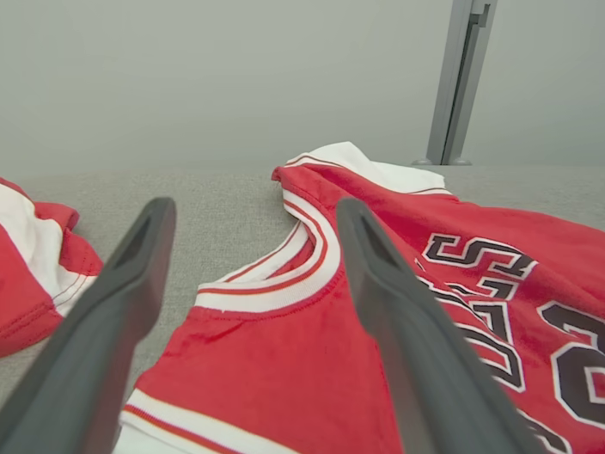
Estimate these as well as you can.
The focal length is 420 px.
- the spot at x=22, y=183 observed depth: 17.2 inches.
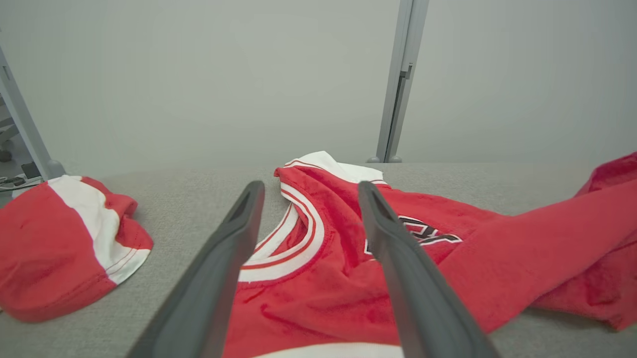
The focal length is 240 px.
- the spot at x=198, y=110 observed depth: 25.2 inches.
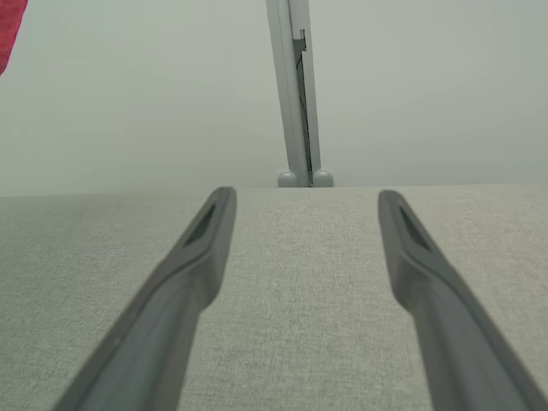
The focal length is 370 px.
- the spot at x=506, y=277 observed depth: 9.5 inches.
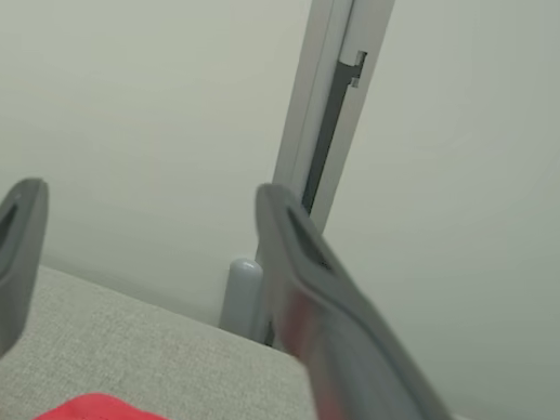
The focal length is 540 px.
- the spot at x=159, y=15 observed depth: 20.3 inches.
